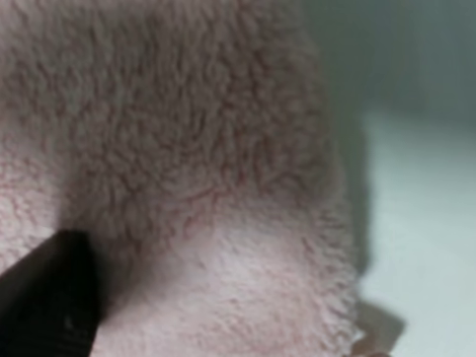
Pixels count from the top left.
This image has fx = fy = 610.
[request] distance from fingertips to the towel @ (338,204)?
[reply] 2.4 cm
